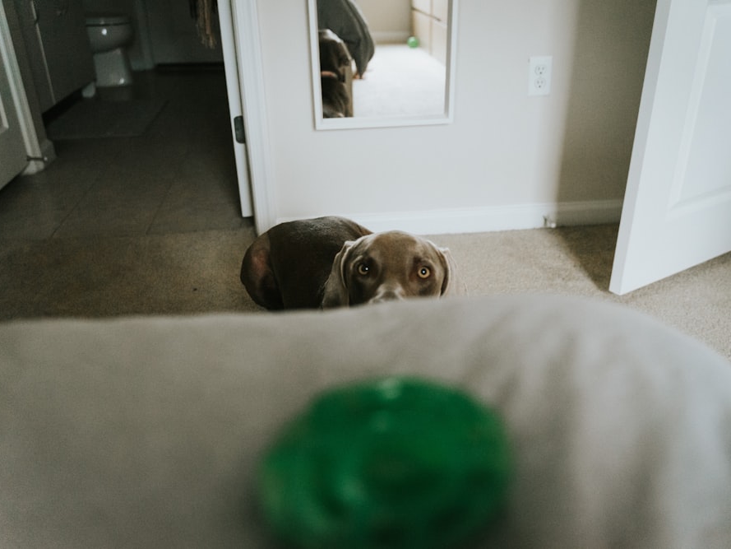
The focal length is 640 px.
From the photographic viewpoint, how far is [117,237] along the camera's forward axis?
2.47 meters

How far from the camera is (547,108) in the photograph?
2295mm

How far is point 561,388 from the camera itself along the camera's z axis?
1.36ft

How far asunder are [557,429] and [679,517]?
0.29 feet

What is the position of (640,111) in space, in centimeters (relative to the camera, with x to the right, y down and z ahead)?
(74, -44, 170)

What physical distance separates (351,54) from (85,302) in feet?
4.02

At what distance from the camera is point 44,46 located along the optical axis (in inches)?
150

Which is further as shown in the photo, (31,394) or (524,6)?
(524,6)

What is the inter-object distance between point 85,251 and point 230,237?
20.6 inches

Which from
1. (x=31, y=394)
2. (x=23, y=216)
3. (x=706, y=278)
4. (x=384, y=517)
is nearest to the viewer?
(x=384, y=517)

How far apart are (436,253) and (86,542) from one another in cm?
108

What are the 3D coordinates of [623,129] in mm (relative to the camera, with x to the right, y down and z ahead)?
(970, -544, 2376)

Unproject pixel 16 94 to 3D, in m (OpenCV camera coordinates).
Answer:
(-1.60, -0.82, 2.95)

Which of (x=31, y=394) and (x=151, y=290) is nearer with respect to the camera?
(x=31, y=394)

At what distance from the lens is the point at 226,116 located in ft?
13.1

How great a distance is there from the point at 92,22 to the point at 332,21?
3313 millimetres

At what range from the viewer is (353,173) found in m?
2.34

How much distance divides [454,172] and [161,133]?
6.69ft

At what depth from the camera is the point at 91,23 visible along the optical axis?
4.72 meters

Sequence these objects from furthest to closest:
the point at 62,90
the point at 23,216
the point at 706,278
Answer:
the point at 62,90, the point at 23,216, the point at 706,278

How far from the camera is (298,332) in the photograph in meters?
0.46

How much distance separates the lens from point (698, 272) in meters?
2.08
